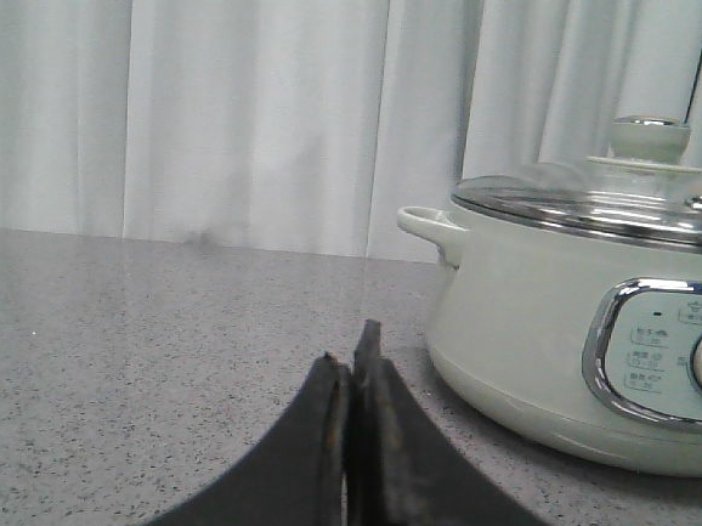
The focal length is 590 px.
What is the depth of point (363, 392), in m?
0.105
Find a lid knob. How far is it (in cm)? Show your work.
Pixel: (651, 139)
Edges: (647, 159), (652, 117)
Apparent size = √((652 - 647)² + (159 - 117)²) = 42 px
Physical size ≈ 2.6 cm
Depth = focal length · physical size / apparent size = 590 · 2.6 / 42 = 36.5 cm
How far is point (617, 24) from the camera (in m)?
0.749
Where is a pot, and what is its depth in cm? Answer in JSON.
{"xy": [589, 318], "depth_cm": 30.2}
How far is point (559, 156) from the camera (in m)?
0.776
